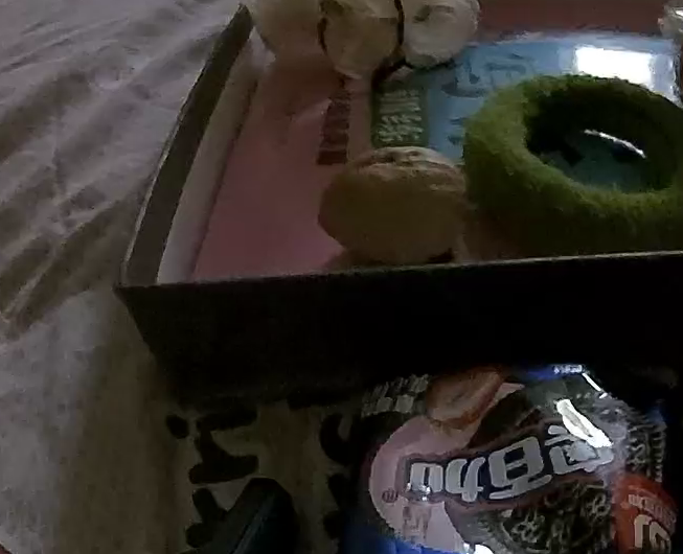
(1) Does the photo show a blue cookie packet?
Solution: yes
(2) Can you see the dark tray?
Solution: yes
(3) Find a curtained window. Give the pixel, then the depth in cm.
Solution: I don't see a curtained window.
(4) Depth reading at the spot at [614, 405]? Answer in cm. No need to be exact.
Solution: 10 cm.
(5) Work out how far the spot at [127, 160] is from the camera's viewpoint. Answer in cm. No need to be exact.
Solution: Depth: 23 cm.
